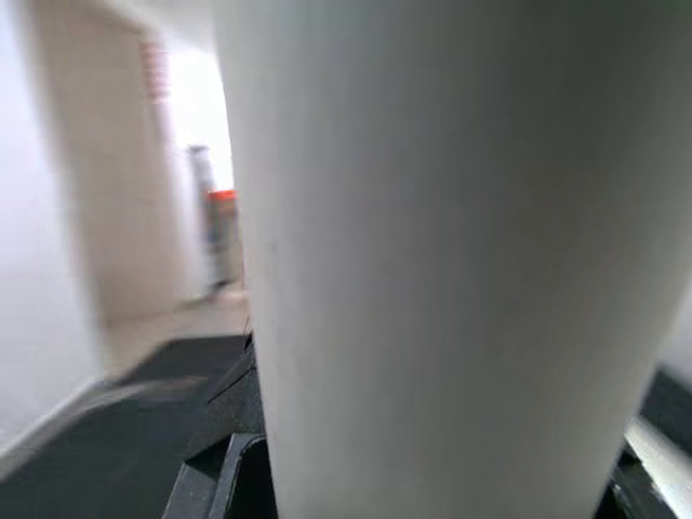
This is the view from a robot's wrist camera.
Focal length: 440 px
**Question:** Can you tell how far pixel column 447, row 332 is from the camera? Tell me briefly.
**Answer:** About 4.7 cm.

**Question:** How far does pixel column 395, row 430 sit from the leg @ column 454, row 270? Answer in a sentence.
**Answer:** My estimate is 2.2 cm.

**Question:** what is distance of the leg @ column 454, row 270 to the camera
Tell me briefly.
**Answer:** Roughly 4.4 cm.

**Question:** How far off is pixel column 539, row 337 from whoever took this picture? Tell me briefly.
**Answer:** Maybe 4.7 cm.

**Question:** Not the pixel distance, the real one: how far is pixel column 601, row 329 from pixel column 539, row 337? Tell me briefly.
**Answer:** 0.7 cm or so.

**Question:** Pixel column 489, row 123 is how far from the camera? Tell me briefly.
**Answer:** Looks like 3.9 cm.

**Question:** What's the range from the camera to pixel column 511, row 205? Tell me briefly.
**Answer:** Roughly 4.2 cm.

**Question:** I'd like the distance from the camera to pixel column 395, row 430. Answer in a sentence.
**Answer:** It's roughly 5.3 cm from the lens.

